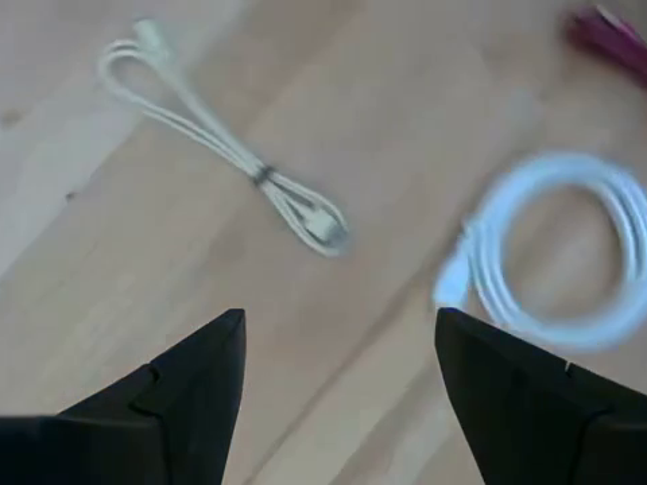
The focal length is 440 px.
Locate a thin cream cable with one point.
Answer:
(229, 135)

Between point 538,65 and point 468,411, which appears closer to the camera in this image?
point 468,411

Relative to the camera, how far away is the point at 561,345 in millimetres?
314

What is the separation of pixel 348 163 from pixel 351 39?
0.075 meters

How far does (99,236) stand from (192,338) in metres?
0.189

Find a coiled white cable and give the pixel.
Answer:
(572, 256)

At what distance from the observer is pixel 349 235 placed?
27.6 cm

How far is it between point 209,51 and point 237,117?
41 mm

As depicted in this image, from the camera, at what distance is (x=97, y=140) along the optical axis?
0.784 ft

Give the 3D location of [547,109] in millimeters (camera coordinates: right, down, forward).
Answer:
(150, -89, 301)

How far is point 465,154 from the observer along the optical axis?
0.290m

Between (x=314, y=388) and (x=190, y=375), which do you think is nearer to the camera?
(x=190, y=375)

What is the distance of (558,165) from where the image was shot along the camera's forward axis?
296 millimetres

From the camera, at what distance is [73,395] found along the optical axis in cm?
24.4

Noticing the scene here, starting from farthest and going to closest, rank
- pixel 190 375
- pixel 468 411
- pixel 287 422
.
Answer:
pixel 287 422 > pixel 468 411 > pixel 190 375

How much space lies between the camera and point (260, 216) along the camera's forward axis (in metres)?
0.262

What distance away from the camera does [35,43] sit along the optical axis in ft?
0.750

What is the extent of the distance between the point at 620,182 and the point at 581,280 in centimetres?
7.1

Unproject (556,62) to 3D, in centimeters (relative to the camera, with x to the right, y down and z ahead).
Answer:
(15.5, -12.1, 30.0)
